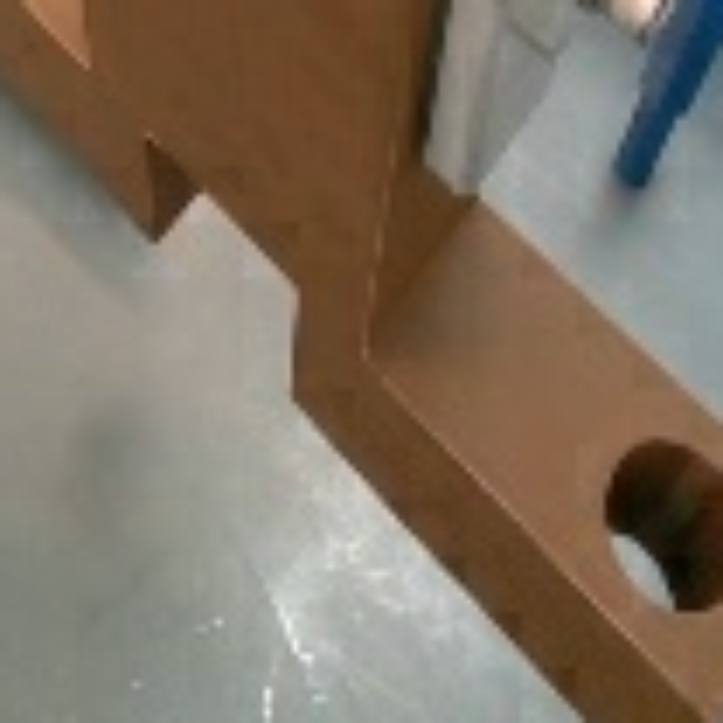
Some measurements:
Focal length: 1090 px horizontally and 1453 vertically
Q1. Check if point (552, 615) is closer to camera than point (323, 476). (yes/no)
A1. Yes.

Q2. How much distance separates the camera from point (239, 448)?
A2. 40.4 cm.

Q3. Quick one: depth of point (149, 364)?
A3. 40.9 cm.

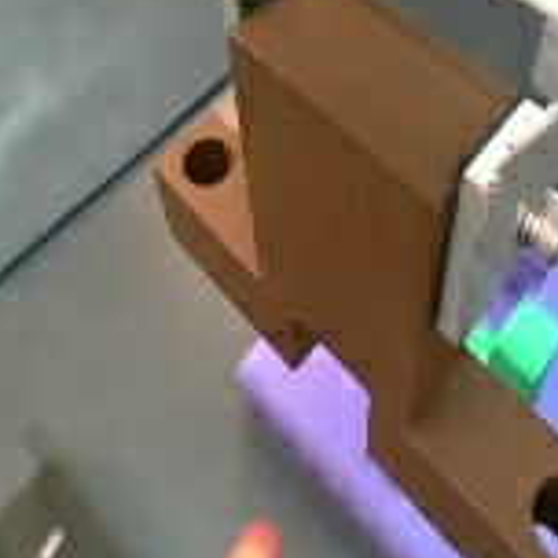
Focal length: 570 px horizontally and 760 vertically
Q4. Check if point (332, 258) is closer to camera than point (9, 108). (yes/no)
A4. Yes.

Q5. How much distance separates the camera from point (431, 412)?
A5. 16.0 cm.

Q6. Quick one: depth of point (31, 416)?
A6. 45.7 cm.

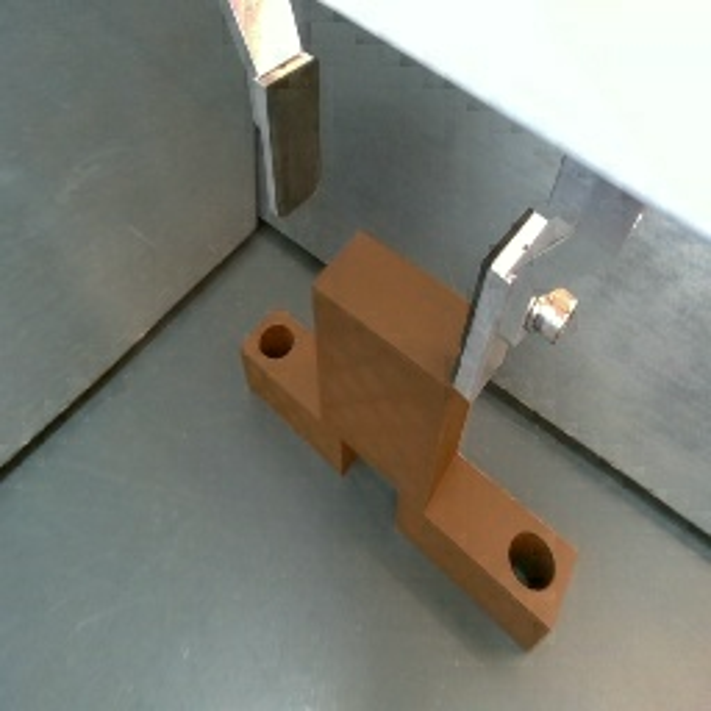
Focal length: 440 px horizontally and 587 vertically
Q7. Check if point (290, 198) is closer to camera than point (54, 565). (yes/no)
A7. Yes.

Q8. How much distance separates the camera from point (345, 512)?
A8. 22.6 cm.

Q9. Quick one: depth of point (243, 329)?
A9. 28.7 cm.

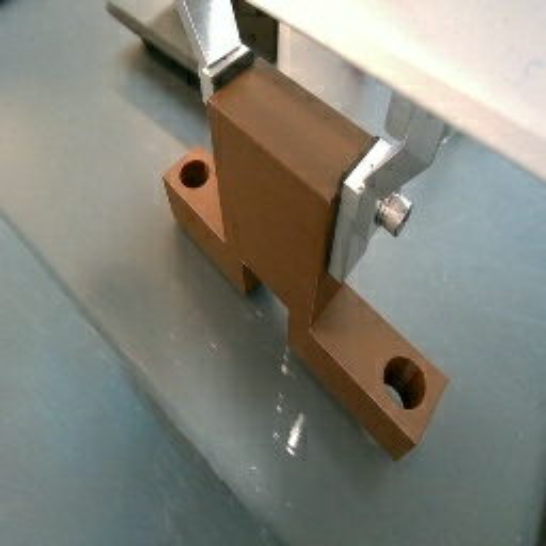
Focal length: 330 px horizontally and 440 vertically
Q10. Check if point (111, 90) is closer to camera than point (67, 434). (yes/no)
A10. No.

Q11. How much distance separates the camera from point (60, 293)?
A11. 20.1 cm.

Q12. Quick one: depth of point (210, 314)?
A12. 20.9 cm.

